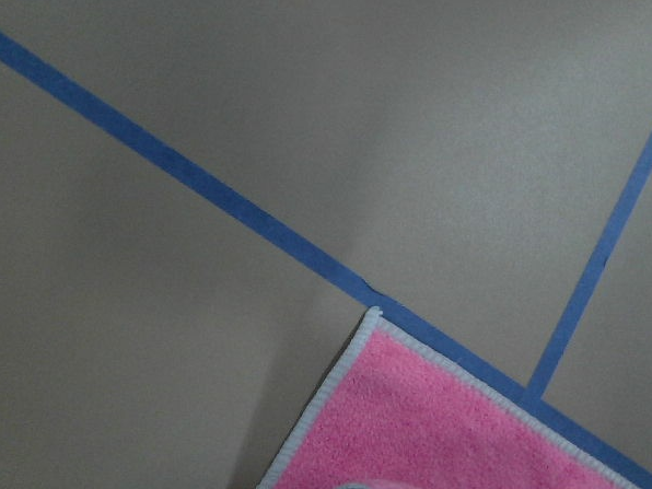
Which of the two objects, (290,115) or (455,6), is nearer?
(290,115)

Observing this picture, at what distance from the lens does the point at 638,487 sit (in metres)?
0.256

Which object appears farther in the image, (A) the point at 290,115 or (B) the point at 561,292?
(B) the point at 561,292

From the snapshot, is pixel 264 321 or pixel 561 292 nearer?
pixel 264 321

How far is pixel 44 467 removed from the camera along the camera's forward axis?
8.09 inches

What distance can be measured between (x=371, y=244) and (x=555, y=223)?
0.325 ft

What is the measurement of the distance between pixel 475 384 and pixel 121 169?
19.0cm

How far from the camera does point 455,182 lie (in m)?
0.250

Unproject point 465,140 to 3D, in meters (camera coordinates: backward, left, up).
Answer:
(-0.252, -0.069, 0.052)

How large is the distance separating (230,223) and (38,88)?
0.097 metres

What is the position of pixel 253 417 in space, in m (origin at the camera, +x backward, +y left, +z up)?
(-0.223, 0.032, -0.076)

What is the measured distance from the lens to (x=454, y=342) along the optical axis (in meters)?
0.244

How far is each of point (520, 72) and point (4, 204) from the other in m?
0.248

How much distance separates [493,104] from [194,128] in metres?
0.148

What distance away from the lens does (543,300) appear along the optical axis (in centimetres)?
25.5

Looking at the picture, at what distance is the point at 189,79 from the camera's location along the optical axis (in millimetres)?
226

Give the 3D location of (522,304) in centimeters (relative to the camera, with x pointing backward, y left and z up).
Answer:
(-25.3, -9.8, -3.0)

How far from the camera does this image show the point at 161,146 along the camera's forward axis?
0.222 meters

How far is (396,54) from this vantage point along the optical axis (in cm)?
24.7

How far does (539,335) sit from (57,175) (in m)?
0.235

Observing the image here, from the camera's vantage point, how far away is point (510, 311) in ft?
0.824
